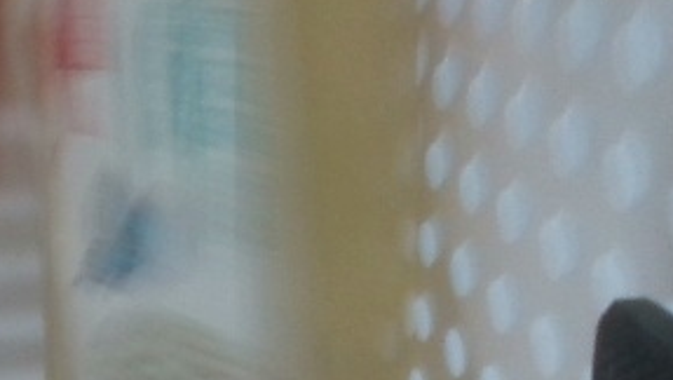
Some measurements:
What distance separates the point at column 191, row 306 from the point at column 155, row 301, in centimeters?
0.7 cm

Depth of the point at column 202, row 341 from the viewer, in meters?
0.198 m

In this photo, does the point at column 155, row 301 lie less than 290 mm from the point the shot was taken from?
yes

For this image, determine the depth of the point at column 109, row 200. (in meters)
0.194 m

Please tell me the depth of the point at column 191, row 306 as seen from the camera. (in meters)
0.196 m

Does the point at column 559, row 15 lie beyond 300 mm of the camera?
no

